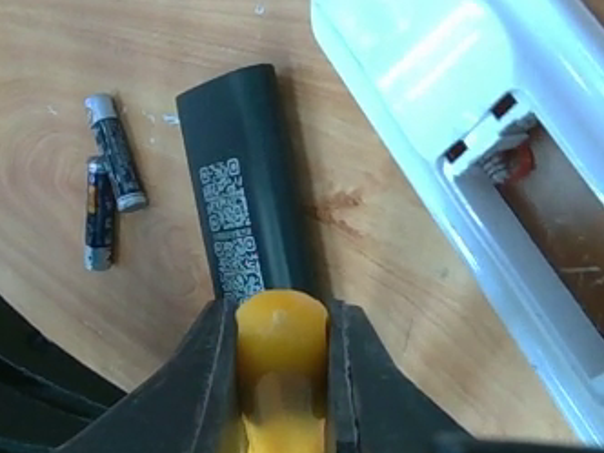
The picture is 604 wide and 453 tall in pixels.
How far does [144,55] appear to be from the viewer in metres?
0.258

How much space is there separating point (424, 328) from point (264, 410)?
0.252 ft

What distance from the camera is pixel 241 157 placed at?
8.20 inches

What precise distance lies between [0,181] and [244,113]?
19.0cm

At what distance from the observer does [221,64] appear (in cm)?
23.2

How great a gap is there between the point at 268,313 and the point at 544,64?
6.8cm

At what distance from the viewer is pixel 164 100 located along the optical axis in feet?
0.834

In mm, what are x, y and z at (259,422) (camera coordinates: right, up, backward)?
(-7, -32, -127)

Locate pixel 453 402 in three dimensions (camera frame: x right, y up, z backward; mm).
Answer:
(37, -43, -190)

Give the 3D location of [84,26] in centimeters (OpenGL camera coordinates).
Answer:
(-7.9, 7.3, -28.2)

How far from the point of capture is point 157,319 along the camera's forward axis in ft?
0.906

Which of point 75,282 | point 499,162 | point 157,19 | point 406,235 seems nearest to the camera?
point 499,162

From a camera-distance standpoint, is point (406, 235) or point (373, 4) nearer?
point (373, 4)

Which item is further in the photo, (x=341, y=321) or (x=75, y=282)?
(x=75, y=282)

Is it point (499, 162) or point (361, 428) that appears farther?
point (499, 162)

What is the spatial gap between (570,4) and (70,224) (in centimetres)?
22.3

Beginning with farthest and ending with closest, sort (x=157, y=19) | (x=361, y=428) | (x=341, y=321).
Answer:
(x=157, y=19) > (x=341, y=321) > (x=361, y=428)

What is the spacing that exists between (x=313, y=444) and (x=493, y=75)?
7.4cm

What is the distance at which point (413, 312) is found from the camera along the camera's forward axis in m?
0.195

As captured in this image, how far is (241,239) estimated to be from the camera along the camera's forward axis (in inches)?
8.39

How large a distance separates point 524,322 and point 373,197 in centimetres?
5.8

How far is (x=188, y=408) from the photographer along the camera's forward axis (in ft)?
0.305

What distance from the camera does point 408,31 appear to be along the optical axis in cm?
15.8
